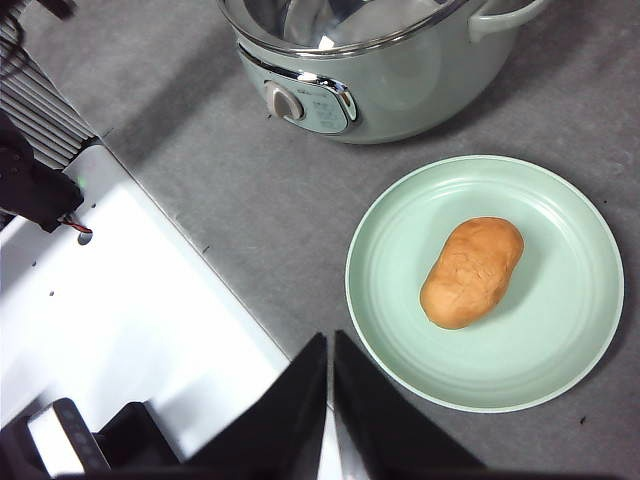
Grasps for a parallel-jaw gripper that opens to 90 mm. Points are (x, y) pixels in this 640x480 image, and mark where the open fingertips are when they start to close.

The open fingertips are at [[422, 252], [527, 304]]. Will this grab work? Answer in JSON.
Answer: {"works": true}

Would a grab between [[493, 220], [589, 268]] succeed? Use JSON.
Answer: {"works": false, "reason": "finger_hits_object"}

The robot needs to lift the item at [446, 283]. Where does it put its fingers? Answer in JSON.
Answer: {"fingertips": [[427, 255], [520, 300]]}

